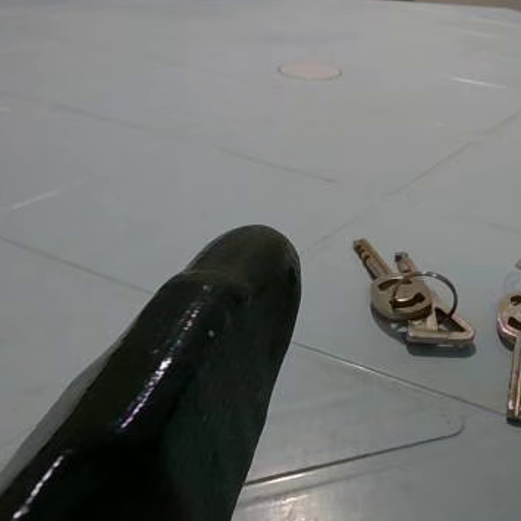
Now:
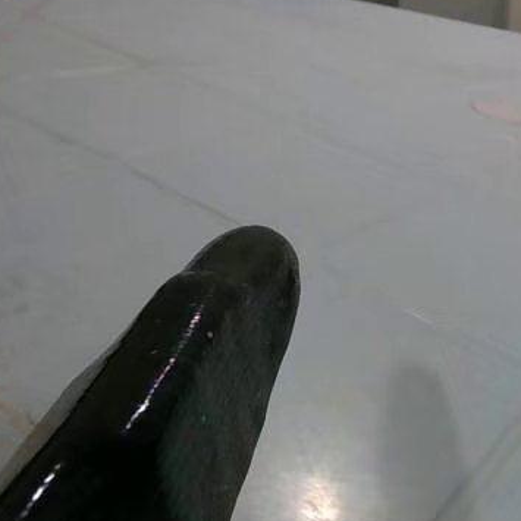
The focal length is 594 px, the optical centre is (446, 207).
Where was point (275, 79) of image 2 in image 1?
[51, 62]
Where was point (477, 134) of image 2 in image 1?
[269, 90]
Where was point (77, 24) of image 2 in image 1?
out of view
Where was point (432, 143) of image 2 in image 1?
[206, 102]
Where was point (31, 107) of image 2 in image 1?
out of view
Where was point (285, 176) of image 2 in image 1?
out of view
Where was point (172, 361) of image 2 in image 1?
on the gripper
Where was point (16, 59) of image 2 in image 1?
out of view
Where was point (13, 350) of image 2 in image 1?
out of view
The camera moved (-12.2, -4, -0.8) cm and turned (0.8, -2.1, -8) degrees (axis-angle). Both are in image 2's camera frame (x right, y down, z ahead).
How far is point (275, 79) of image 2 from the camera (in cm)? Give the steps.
In image 1: (51, 62)
Lens distortion: too large to triangulate
Depth ≈ 43.1 cm
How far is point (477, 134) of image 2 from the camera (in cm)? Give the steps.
In image 1: (269, 90)
Lens distortion: small
Corrected for the turn = (269, 90) rotated by (-0.8, 2.1, 8) degrees = (310, 78)
Shift in x = 310 - 477 = -167 px
Pixels from centre = 310 - 446 = -136 px
Depth = (focal length × move right - pixels from centre × move ahead) / shift = (594 × (-12.2) - (-136) × (-0.8)) / (-167) = (-7246.8 - 108.8) / (-167) = -7355.6 / (-167) = 44.0 cm
